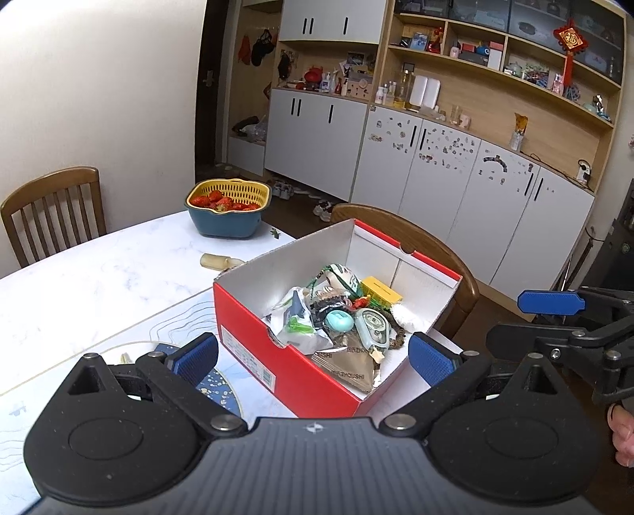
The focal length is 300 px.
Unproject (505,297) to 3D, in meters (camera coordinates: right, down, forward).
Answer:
(1.319, 0.230, 1.739)

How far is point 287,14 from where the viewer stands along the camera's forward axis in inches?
74.41

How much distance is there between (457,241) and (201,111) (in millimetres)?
2744

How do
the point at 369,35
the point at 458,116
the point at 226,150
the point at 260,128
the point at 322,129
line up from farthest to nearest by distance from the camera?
the point at 226,150, the point at 260,128, the point at 322,129, the point at 458,116, the point at 369,35

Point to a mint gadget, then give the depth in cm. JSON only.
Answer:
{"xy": [373, 327], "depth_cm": 39.6}

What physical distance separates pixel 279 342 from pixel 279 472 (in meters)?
0.233

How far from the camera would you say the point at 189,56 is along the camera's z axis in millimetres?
1004

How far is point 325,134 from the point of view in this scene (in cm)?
219.9

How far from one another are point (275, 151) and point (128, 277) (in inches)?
94.13

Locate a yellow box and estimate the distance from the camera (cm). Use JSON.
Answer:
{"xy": [382, 292], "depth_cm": 47.1}

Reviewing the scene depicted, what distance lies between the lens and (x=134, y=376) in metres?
0.078

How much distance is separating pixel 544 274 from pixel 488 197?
0.638m

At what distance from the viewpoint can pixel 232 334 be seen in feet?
1.122

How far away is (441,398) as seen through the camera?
0.066 meters

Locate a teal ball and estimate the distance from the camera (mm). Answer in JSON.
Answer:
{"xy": [340, 321], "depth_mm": 363}

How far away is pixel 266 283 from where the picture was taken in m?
0.405

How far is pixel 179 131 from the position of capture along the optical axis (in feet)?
3.913

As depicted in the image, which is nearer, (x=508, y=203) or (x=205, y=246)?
(x=205, y=246)

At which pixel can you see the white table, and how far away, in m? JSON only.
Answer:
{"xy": [99, 285], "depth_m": 0.422}

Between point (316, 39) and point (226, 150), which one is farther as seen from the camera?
point (226, 150)

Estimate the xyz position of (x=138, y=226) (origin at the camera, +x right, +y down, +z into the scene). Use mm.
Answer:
(-400, -85, 589)

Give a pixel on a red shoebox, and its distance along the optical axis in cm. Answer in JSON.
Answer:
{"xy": [277, 369], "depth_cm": 29.5}
